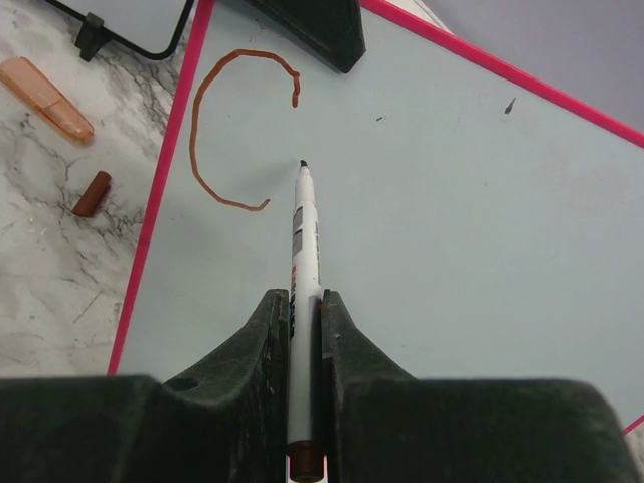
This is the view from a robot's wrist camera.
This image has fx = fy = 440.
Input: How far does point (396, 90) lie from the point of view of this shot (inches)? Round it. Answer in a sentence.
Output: The estimated depth of point (396, 90) from the camera is 8 inches.
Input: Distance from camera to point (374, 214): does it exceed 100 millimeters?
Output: Yes
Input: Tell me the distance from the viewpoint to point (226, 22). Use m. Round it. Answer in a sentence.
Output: The range from the camera to point (226, 22) is 0.18 meters.
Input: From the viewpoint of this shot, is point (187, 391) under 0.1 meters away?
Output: Yes
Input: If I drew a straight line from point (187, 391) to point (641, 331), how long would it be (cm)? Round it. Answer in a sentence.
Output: The vector from point (187, 391) to point (641, 331) has a length of 34 centimeters.
